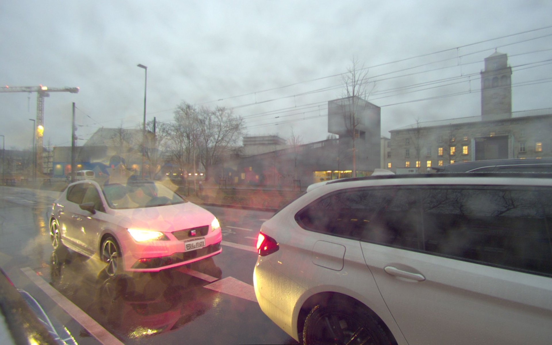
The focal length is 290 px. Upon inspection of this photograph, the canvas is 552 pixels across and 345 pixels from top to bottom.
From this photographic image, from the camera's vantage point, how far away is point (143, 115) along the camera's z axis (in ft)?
63.9

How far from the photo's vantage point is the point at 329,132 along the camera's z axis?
4520cm

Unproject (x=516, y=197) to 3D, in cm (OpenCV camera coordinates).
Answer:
(137, 14, 160)

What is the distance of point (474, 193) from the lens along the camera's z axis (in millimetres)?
1654

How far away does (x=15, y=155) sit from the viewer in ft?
139

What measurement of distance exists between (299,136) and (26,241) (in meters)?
21.6

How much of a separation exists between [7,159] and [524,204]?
66.3m

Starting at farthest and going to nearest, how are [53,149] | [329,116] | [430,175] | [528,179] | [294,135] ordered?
[329,116], [53,149], [294,135], [430,175], [528,179]

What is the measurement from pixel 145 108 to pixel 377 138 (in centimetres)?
3929

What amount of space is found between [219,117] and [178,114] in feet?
35.8

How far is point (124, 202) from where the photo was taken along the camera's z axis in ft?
21.9

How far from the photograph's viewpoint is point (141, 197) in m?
6.01

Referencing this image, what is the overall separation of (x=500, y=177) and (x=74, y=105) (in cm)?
4116

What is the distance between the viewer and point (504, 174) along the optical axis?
5.21ft

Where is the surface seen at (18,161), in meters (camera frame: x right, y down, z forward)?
(-37.64, -1.43, 42.63)

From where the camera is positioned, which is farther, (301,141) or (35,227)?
(301,141)

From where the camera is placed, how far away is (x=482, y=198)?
1657 millimetres

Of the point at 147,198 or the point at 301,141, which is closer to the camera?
the point at 147,198

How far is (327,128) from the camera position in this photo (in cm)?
4528

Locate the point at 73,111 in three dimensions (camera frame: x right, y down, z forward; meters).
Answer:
(-23.23, -6.89, 33.66)

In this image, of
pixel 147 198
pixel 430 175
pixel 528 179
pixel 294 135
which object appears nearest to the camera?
pixel 528 179

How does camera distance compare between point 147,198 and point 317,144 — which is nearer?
point 147,198

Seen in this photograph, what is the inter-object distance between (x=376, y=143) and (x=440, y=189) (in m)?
48.9
